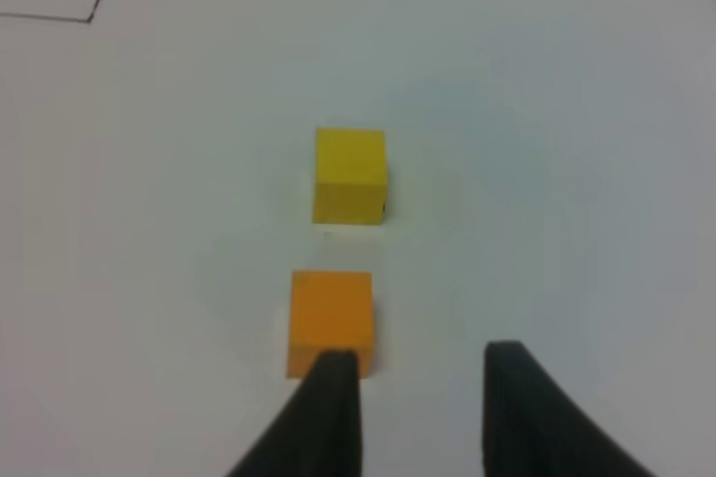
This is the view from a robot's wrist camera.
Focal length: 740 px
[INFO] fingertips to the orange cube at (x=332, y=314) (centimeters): 24
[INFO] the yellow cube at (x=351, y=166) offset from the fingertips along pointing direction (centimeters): 28
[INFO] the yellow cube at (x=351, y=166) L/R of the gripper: left
